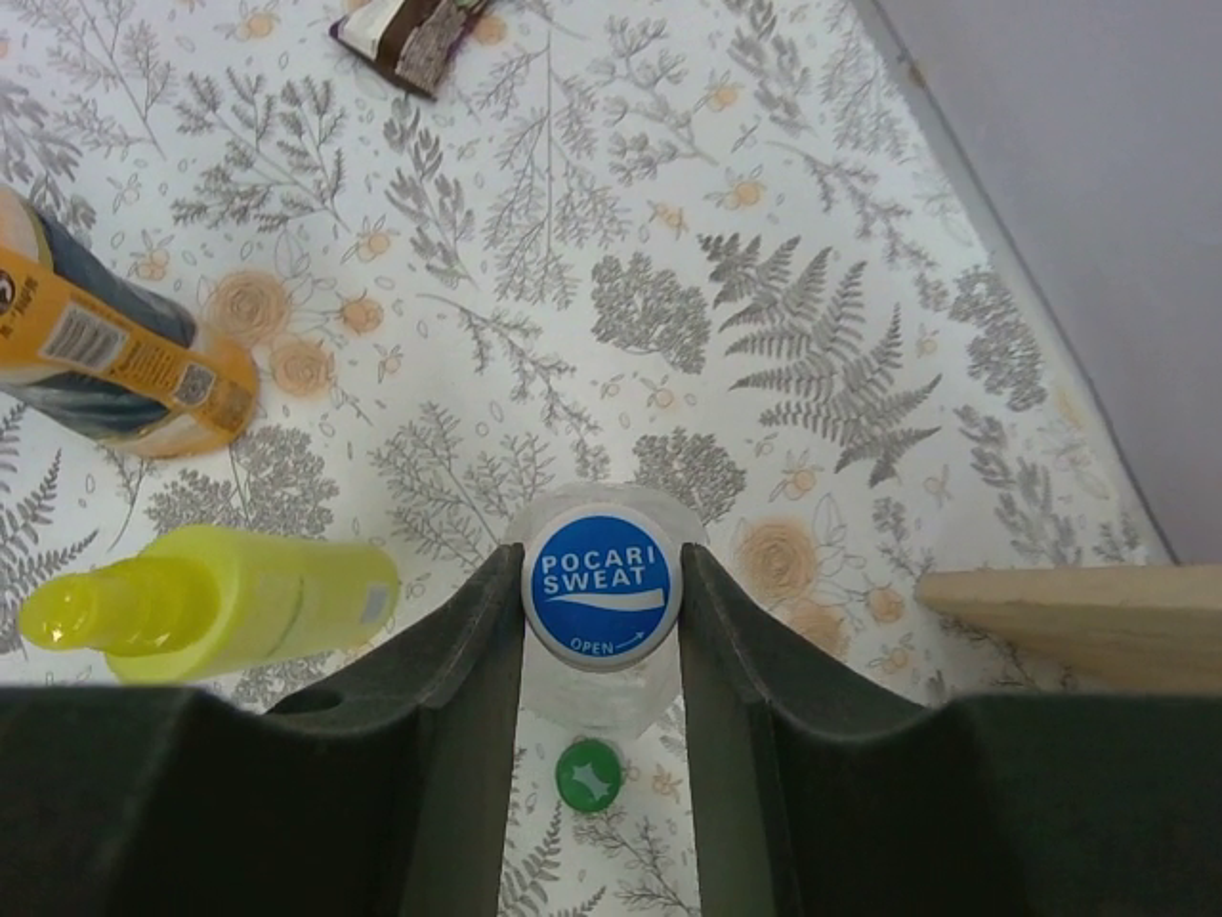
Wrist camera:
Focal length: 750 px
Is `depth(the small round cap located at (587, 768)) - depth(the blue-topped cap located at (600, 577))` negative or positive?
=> positive
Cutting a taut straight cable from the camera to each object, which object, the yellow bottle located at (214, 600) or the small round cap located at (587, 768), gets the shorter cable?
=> the yellow bottle
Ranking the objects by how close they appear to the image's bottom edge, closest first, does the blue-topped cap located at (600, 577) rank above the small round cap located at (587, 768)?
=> no
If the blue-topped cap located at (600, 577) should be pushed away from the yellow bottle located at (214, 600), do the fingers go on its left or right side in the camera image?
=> left
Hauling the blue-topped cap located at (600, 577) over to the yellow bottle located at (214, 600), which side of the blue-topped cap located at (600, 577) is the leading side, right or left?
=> left
